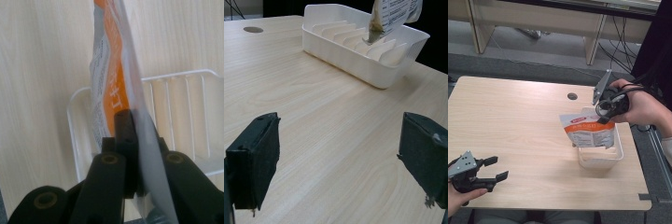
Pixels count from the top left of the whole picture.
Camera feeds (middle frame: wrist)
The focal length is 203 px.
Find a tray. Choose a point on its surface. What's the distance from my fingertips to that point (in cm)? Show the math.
Where the fingertips would meet: pixel (341, 125), depth ≈ 11.4 cm
Tray: pixel (345, 51), depth ≈ 37.7 cm
Ahead = object depth − fingertip depth = 37.7 − 11.4 = 26.3 cm
Right of the fingertips ≈ 3.1 cm
Down from the fingertips ≈ -12.0 cm
Total distance = √(ahead² + right² + down²) = √(26.3² + 3.1² + (-12.0)²) = 29.1 cm
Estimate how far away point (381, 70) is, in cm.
35.3
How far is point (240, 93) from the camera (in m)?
0.295
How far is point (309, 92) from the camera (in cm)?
33.1
